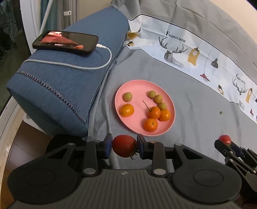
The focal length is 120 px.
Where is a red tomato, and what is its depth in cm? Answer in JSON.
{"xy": [124, 145], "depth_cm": 13.1}
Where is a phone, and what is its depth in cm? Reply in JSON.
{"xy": [66, 41], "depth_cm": 22.1}
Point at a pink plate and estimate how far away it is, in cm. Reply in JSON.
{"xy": [136, 86], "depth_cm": 40.3}
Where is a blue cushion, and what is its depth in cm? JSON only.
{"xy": [67, 80], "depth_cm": 20.2}
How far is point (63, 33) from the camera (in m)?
0.233
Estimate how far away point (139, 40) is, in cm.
58.9
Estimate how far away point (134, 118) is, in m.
0.346
